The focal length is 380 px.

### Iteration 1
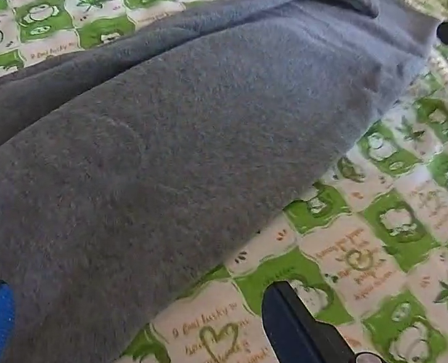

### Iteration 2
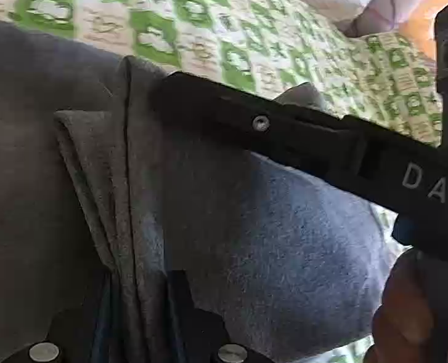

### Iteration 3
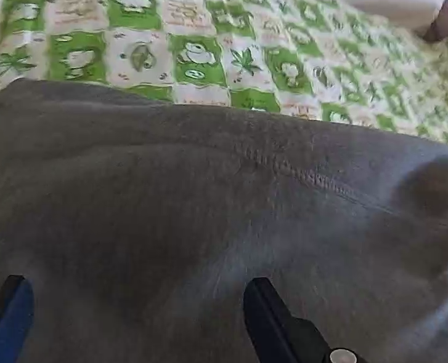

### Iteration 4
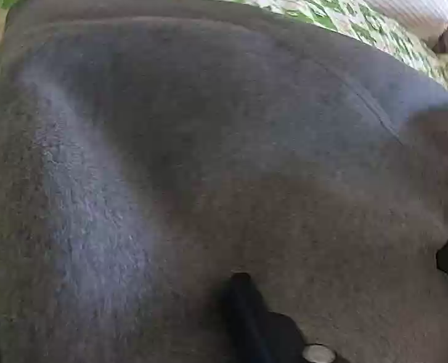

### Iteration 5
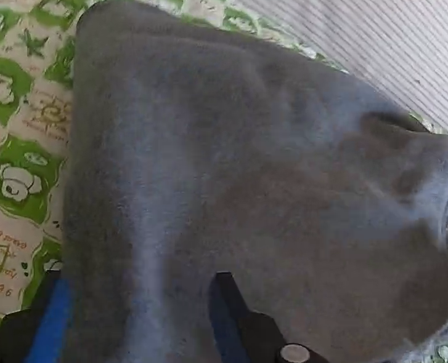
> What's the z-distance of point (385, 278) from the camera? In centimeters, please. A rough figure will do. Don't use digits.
Twenty-one centimetres
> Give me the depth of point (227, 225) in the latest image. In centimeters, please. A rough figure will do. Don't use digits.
Seventeen centimetres
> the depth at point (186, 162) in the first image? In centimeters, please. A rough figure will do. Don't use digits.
Seventeen centimetres
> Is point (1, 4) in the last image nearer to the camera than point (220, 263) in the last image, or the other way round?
Point (220, 263) in the last image
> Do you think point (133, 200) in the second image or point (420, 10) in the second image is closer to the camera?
Point (133, 200) in the second image
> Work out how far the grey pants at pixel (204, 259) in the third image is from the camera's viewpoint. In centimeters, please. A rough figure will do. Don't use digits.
Thirteen centimetres
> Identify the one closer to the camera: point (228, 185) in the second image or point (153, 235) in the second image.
Point (153, 235) in the second image
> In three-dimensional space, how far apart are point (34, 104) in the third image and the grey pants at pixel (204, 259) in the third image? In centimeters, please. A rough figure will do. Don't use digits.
Nine centimetres
